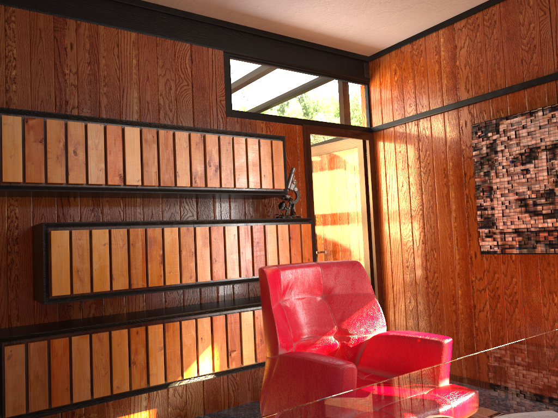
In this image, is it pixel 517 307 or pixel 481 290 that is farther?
pixel 481 290

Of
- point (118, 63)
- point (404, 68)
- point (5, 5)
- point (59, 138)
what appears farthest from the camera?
point (404, 68)

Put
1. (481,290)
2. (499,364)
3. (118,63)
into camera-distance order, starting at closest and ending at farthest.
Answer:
(499,364)
(118,63)
(481,290)

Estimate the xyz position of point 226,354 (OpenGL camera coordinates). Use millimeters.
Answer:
(-303, -846, -2815)

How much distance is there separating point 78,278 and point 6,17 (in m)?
1.44

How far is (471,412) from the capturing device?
116 cm

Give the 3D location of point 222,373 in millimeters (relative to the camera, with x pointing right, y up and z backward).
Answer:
(-325, -948, -2788)

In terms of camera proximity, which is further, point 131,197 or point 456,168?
point 456,168

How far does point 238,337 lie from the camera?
2837mm

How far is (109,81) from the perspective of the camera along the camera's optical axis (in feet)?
9.32

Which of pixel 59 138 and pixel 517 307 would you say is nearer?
pixel 59 138

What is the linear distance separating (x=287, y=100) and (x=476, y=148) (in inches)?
54.2

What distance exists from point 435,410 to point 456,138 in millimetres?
2591

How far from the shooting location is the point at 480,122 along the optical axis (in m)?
3.20

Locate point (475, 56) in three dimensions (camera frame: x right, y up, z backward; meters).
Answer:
(1.34, 1.04, -3.29)

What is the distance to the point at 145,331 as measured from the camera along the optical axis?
2.56 metres

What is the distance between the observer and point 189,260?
270 cm

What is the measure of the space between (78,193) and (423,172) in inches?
95.4

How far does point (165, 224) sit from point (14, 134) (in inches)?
33.5

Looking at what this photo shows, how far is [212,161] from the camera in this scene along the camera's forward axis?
111 inches

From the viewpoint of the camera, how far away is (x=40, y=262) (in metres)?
2.37

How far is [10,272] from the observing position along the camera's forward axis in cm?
247

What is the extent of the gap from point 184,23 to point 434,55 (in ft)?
5.94
